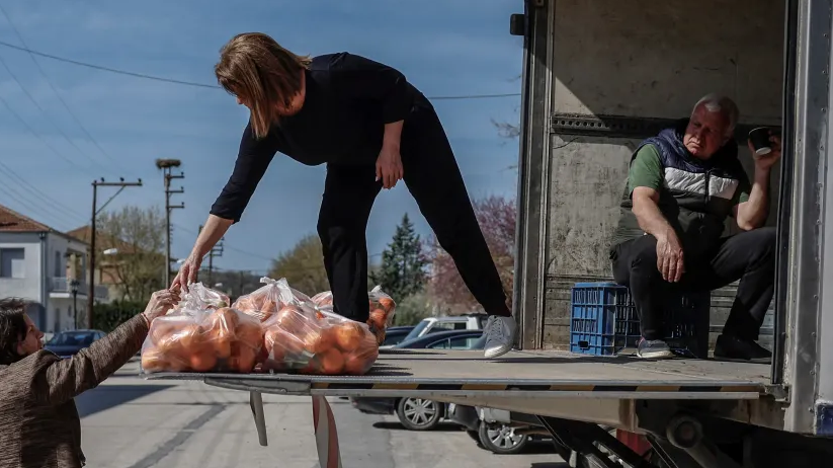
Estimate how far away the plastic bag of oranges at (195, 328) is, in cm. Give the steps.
Edge pixels: (143, 343), (262, 343)
Physical size ≈ 33.9 cm
Size in the image = 262 - 143 = 119 px
Focal length ≈ 1240 px
Depth = focal length · physical size / size in the image = 1240 · 33.9 / 119 = 353.2 cm
